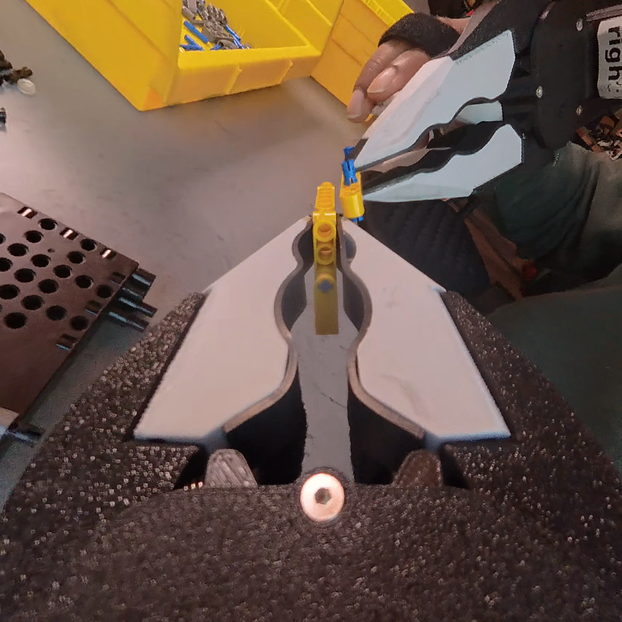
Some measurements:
camera to the short yellow holed beam at (325,259) distance pls
Use centimetres. Roughly is fine. about 12 cm
Distance, the short yellow holed beam at (325,259) to the surface at (323,348) in centimetres? Roughly is fine. about 12 cm
Quick one: depth of the surface at (10,450) in centimetres? Roughly is fine. about 14 cm
